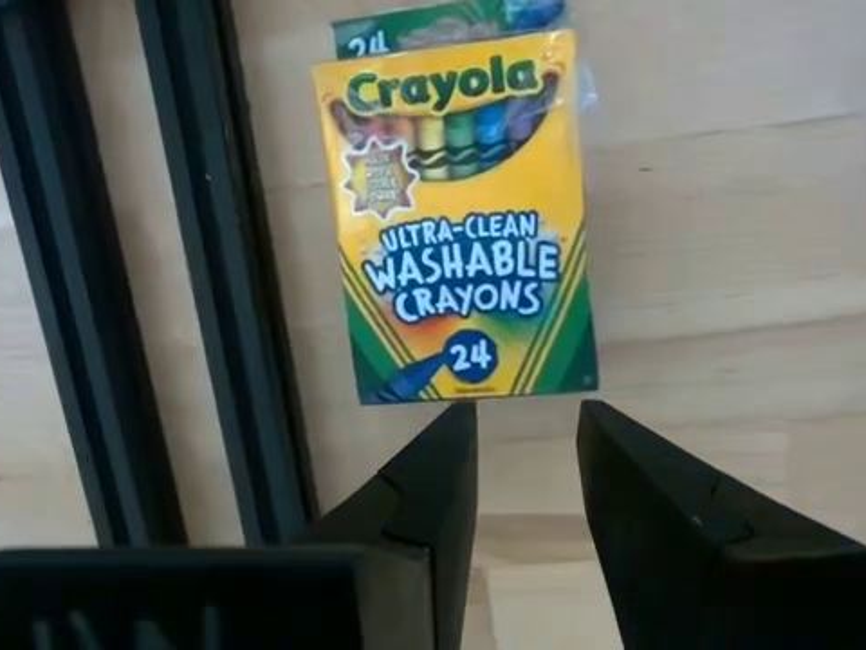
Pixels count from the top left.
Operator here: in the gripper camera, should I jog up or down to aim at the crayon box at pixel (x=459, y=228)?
Up
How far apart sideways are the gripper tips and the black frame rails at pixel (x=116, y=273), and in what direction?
Left 135 mm
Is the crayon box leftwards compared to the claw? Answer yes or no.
Yes
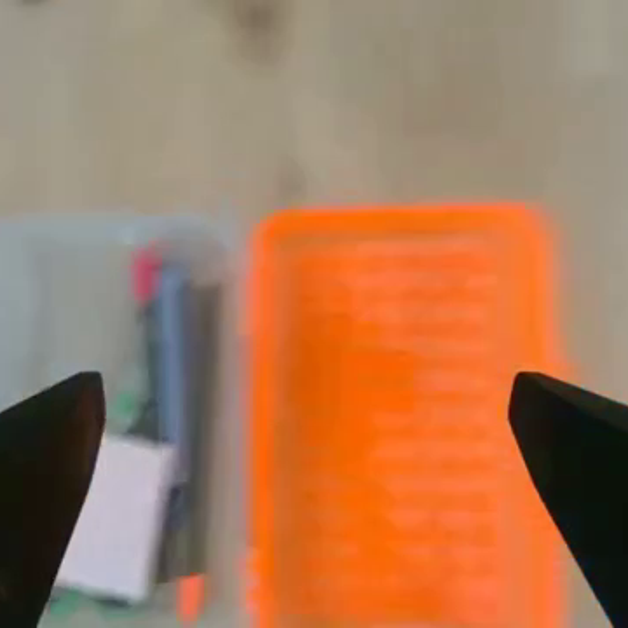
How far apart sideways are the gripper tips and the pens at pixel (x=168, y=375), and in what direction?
Left 49 mm
